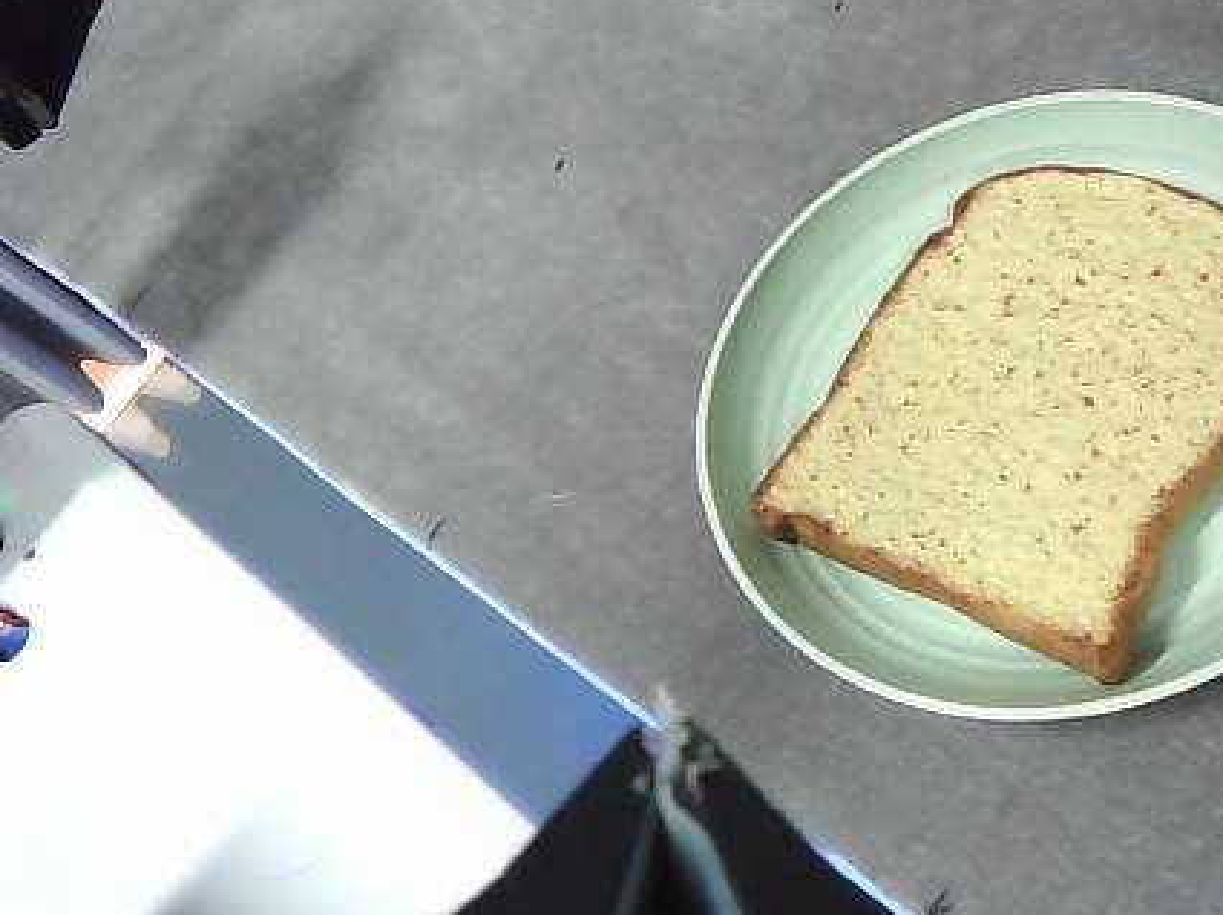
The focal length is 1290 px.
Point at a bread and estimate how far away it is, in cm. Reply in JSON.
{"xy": [1037, 398], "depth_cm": 36.5}
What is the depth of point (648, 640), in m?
0.410
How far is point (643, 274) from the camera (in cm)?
47.2
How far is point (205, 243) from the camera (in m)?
0.579
